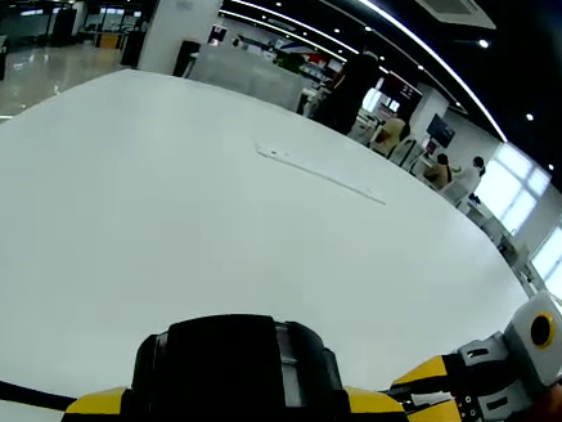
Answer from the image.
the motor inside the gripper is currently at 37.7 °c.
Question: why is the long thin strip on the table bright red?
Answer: it isn't red, the strip on the table is white.

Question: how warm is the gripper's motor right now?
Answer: the gripper's motor is at 37.7 °c.

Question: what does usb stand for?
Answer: usb stands for universal serial bus.

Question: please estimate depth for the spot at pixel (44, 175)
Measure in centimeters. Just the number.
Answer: 20.2

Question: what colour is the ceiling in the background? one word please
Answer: black

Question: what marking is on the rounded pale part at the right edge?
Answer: it has a yellow round spot with a dark rim.

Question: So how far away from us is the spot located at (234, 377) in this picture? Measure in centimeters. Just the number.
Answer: 6.7

